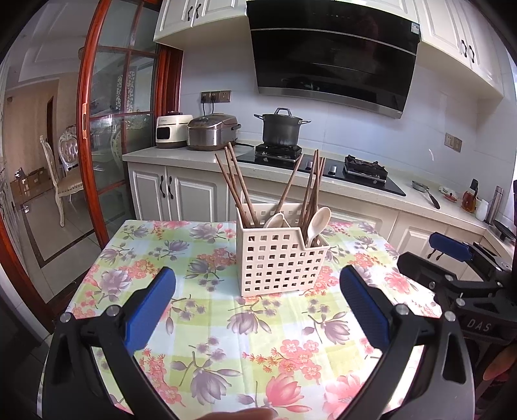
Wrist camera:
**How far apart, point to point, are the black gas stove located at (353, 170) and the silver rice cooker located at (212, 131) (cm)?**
About 77.7 cm.

